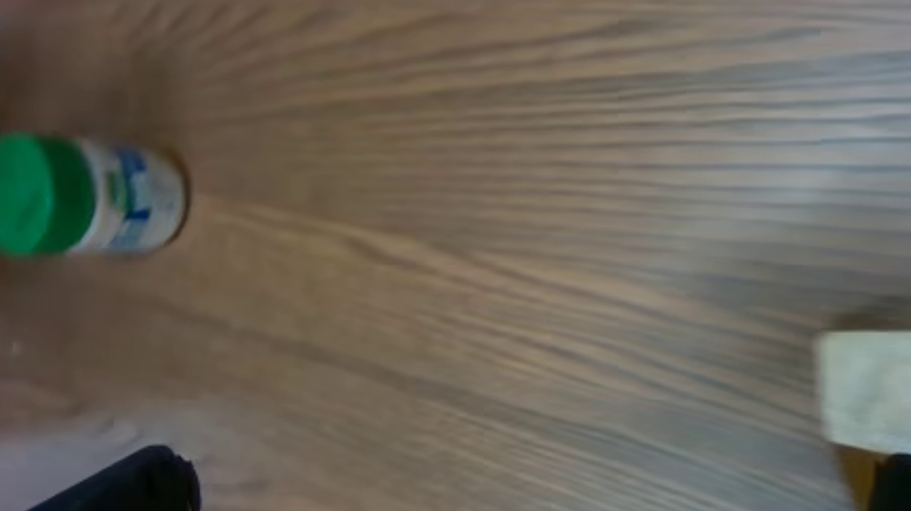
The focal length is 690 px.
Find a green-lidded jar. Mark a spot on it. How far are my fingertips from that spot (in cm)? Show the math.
Where the fingertips would meet: pixel (543, 487), depth: about 9.5 cm
Green-lidded jar: pixel (81, 196), depth: about 36.7 cm
Ahead = object depth - fingertip depth = 36.7 - 9.5 = 27.2 cm
Right of the fingertips: about -25.2 cm
Down from the fingertips: about -5.7 cm
Distance = sqrt(ahead^2 + right^2 + down^2) = sqrt(27.2^2 + (-25.2)^2 + (-5.7)^2) = 37.5 cm
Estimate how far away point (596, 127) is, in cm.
32.2
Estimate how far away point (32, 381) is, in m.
0.507
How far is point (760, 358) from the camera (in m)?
0.293
